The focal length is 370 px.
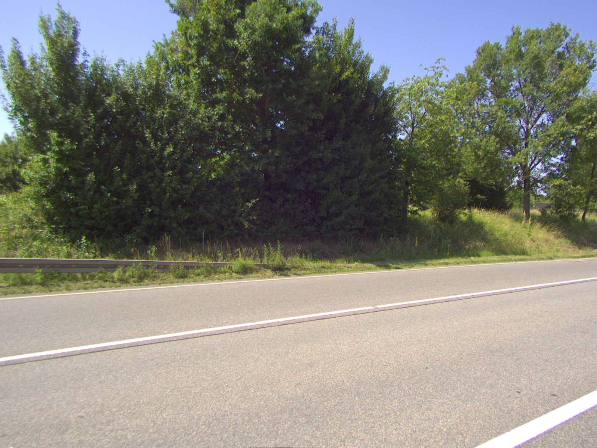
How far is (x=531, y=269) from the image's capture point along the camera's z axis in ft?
42.2

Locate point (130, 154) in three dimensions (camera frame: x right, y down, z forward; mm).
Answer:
(-5823, -2306, 12538)

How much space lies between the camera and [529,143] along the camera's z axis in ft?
92.2

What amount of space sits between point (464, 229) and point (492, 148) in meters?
11.2

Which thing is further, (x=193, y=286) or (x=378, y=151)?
(x=378, y=151)

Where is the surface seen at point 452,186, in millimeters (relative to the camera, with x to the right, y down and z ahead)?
(9738, -2283, 23643)

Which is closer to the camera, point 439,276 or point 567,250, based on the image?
point 439,276

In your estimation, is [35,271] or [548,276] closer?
[35,271]

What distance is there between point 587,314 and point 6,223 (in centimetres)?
1457

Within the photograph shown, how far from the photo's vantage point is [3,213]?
11652 millimetres

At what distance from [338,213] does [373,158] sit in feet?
11.5

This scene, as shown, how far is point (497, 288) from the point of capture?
8.77m

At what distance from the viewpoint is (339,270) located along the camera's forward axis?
11.5m

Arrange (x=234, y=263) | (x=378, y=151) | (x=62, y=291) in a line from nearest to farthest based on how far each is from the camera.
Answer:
(x=62, y=291) < (x=234, y=263) < (x=378, y=151)

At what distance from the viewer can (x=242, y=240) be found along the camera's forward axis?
1459 cm

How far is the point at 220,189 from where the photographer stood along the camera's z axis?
15052 mm

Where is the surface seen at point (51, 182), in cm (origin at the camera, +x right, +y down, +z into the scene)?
(-772, -125, 1124)

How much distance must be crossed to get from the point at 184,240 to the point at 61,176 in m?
4.27

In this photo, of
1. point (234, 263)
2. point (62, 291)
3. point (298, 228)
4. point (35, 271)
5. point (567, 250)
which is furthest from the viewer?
point (567, 250)

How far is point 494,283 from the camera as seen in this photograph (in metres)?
9.72

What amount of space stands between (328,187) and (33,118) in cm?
1072

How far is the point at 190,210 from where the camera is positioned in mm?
13223

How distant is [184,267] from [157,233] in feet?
13.1
